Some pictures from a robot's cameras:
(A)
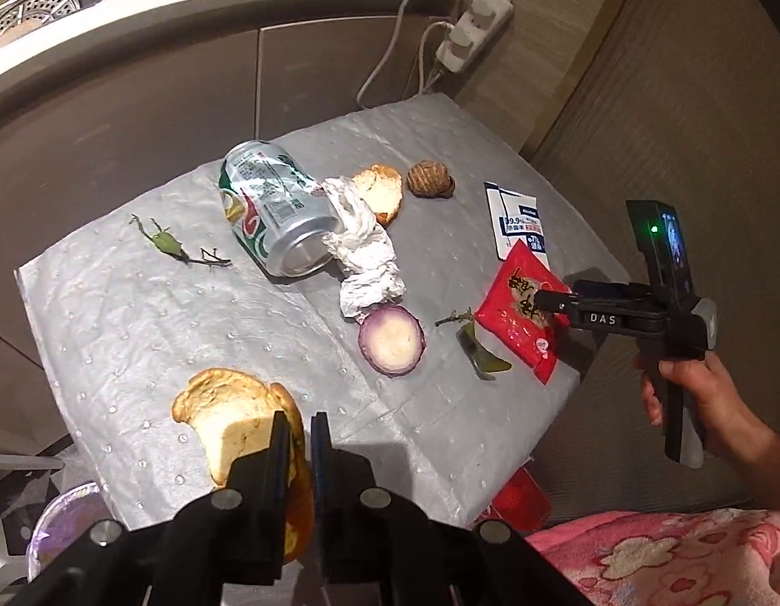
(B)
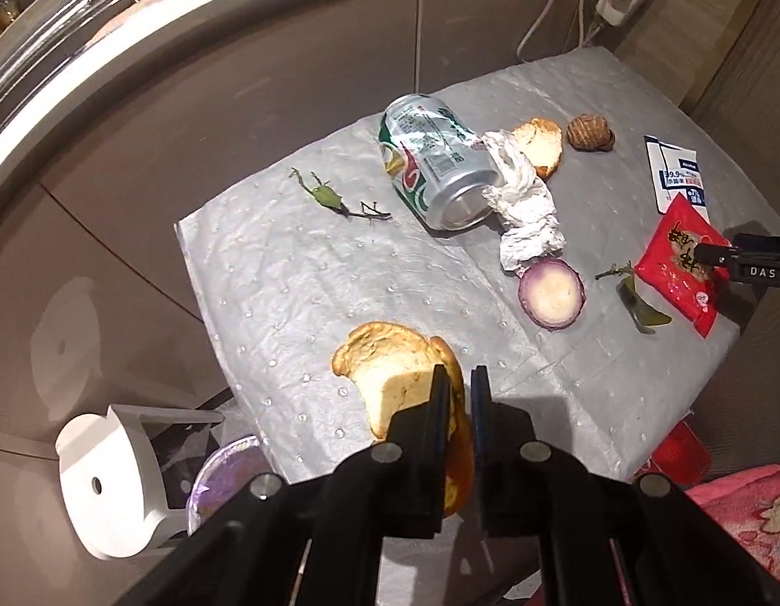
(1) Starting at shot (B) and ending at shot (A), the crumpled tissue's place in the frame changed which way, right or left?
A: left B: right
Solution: A
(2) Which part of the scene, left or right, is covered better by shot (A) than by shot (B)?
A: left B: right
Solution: B
